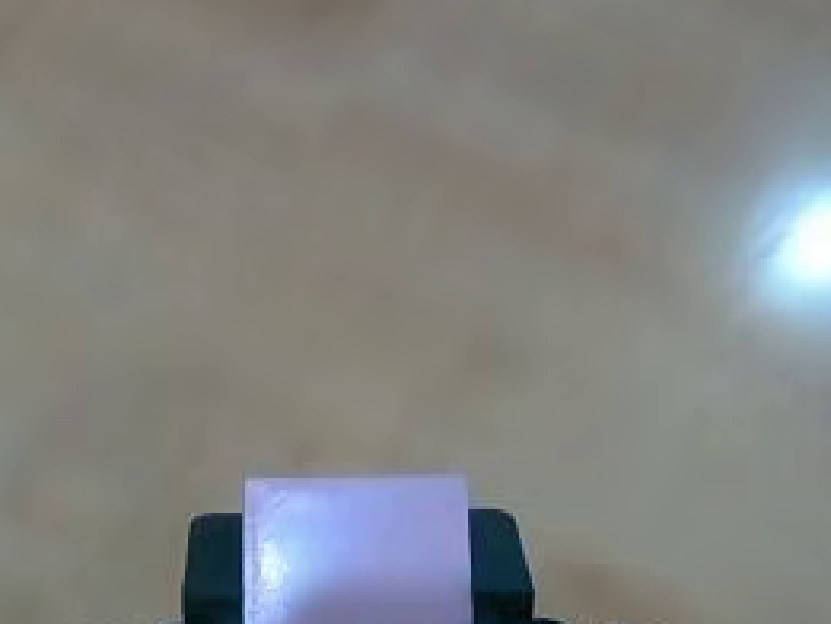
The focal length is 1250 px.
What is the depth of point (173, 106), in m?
0.28
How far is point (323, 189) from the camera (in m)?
0.27
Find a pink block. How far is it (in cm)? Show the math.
Pixel: (358, 565)
Edge pixels: (247, 596), (470, 592)
Apparent size = √((470 - 247)² + (596 - 592)²) = 223 px
Real size ≈ 2.9 cm
Depth = focal length · real size / apparent size = 1250 · 2.9 / 223 = 16.3 cm
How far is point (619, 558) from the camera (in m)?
0.23
